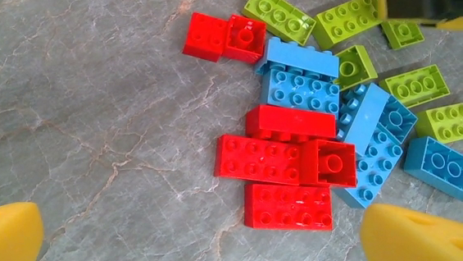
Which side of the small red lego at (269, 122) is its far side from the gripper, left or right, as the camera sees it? right
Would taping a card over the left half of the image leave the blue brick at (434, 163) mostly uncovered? yes
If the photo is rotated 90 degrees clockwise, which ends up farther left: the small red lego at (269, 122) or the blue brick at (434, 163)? the blue brick
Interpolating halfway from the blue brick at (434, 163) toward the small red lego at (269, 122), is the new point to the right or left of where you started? left
